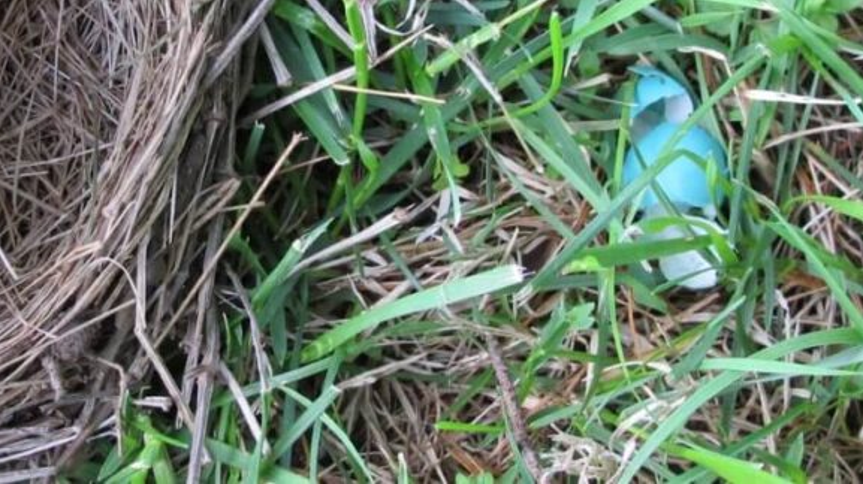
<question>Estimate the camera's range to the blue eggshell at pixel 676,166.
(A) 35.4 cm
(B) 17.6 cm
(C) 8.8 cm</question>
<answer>A</answer>
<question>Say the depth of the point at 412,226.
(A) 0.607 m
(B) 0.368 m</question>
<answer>B</answer>
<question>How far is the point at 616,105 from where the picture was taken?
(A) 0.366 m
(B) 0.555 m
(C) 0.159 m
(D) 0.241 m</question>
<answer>A</answer>
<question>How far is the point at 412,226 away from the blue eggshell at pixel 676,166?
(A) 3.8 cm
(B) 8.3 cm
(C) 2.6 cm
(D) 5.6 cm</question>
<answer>D</answer>
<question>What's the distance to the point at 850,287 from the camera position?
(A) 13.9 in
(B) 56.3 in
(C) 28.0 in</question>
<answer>A</answer>
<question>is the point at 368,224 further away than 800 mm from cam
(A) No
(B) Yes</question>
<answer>A</answer>
